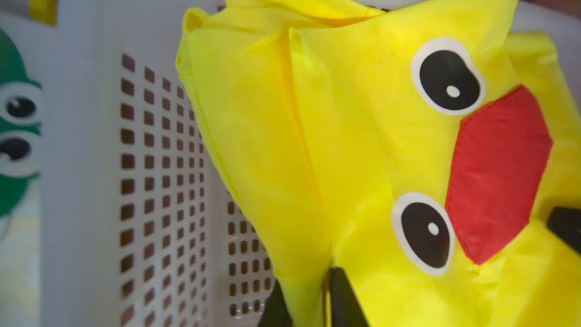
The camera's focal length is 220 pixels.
the basket at column 153, row 252 lateral side relative to the gripper:
Left.
forward reach from the fingertips to the basket at column 153, row 252:
14 mm.
